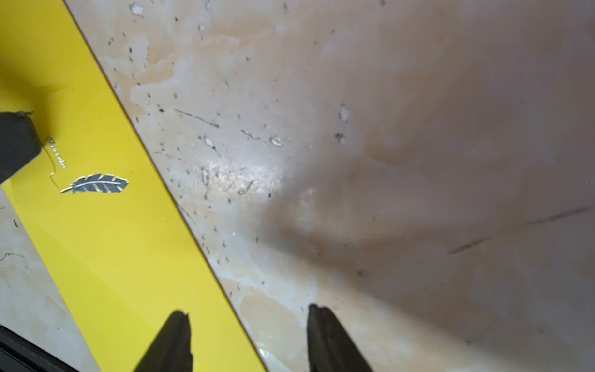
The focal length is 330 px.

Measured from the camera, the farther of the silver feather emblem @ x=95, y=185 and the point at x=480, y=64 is the silver feather emblem @ x=95, y=185.
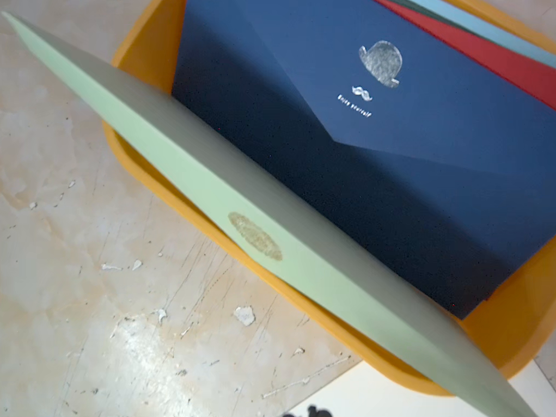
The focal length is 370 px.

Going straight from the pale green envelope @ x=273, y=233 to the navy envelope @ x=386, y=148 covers 8.4 cm.
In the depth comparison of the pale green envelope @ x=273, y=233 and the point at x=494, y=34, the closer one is the pale green envelope @ x=273, y=233.
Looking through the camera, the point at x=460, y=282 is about 18.9 cm away.
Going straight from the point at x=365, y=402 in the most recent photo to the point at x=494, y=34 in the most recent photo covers 19.5 cm.
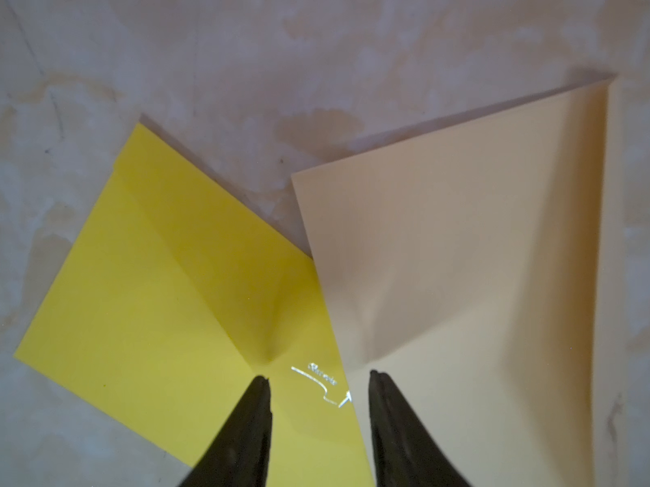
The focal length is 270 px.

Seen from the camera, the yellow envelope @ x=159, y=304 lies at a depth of 11.1 cm.
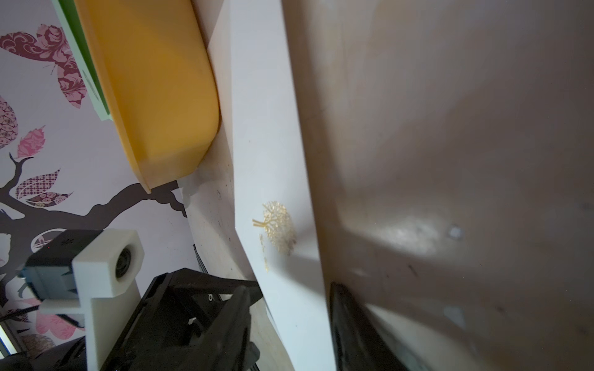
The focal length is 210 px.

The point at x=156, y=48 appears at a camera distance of 12.9 cm.
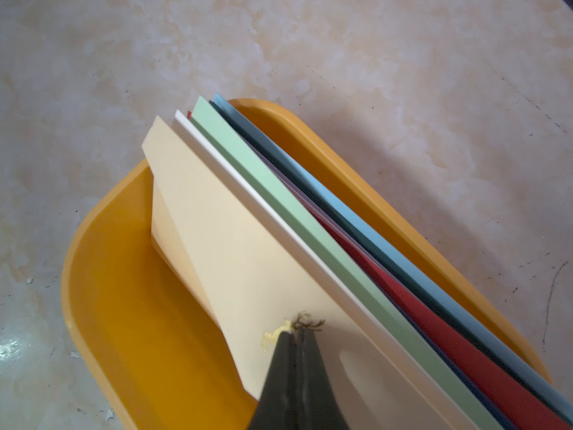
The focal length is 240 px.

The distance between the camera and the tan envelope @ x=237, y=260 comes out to 11.7 cm.
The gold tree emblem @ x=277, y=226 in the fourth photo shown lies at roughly 12.1 cm from the camera.
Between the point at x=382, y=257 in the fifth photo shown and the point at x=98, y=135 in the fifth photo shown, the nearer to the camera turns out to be the point at x=382, y=257 in the fifth photo shown.
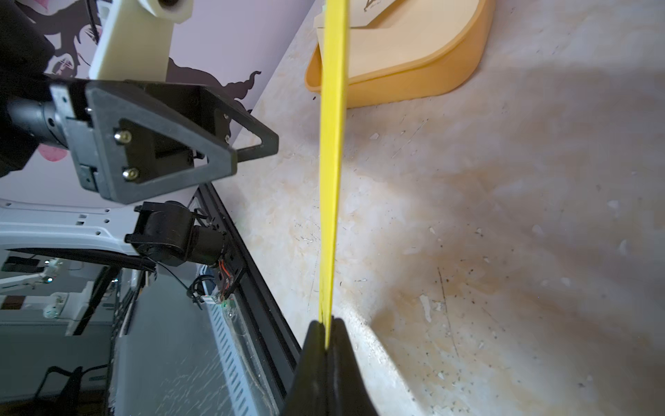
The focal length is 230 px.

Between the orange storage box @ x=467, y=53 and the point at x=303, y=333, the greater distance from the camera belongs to the point at x=303, y=333.
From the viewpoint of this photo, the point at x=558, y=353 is 15.4 cm away.
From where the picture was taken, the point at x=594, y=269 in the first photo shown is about 9.5 cm away.
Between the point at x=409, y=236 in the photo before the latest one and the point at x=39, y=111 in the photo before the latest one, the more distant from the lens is the point at x=39, y=111 in the photo before the latest one.
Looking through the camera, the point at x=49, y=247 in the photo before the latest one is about 21.2 cm away.
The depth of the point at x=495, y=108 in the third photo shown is 9.0 cm.
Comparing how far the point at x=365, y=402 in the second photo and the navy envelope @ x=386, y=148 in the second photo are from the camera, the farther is the point at x=365, y=402 in the second photo.
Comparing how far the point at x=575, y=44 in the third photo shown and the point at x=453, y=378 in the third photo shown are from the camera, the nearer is the point at x=575, y=44 in the third photo shown.
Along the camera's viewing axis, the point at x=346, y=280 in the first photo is 11.8 cm out.
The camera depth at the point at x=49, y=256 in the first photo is 17.0 cm.
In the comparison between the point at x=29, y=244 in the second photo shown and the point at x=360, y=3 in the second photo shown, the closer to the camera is the point at x=360, y=3 in the second photo shown.
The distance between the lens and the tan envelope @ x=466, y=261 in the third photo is 10.5 cm.
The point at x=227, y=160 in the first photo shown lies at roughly 11.5 cm from the camera.
